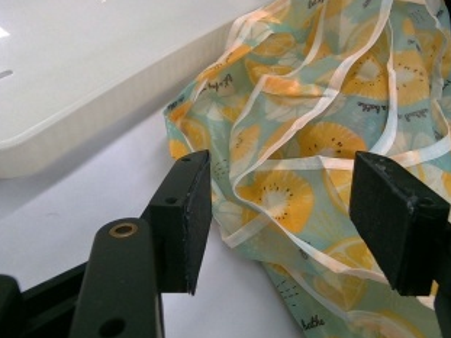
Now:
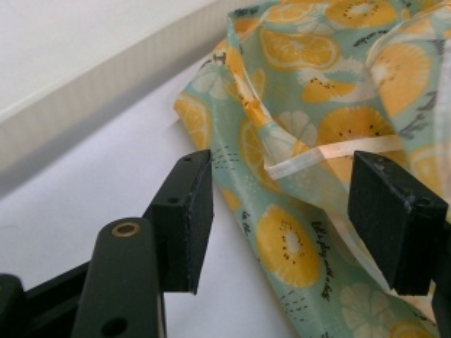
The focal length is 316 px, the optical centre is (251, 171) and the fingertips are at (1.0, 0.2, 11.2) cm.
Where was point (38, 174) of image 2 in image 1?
[76, 170]
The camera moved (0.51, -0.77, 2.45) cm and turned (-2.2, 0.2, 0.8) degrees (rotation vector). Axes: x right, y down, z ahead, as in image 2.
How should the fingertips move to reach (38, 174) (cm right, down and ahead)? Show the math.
In image 1: (76, 170)
Lens distortion: small
Without the rotation = (76, 170) rotated by (2.2, -0.2, -0.8) degrees = (74, 160)
Disparity in x = 74 - 38 = 36 px
Pixels from centre = 74 - 251 = -177 px
Depth = (focal length * move right - pixels from centre * move ahead) / disparity = (316 * 0.51 - (-177) * 2.45) / 36 = (161.16 - (-433.65)) / 36 = 594.81 / 36 = 16.5 cm
Right of the camera = (x - centre x) * depth / focal length = (38 - 251) * 16.5 / 316 = -11.1 cm
Down from the camera = (y - centre y) * depth / focal length = (174 - 171) * 16.5 / 316 = 0.2 cm
Offset = (right, down, depth) - fingertips = (-11.1, 0.2, 16.5) - (1.0, 0.2, 11.2) = (-12.1, 0.0, 5.3) cm
Between the fingers? no
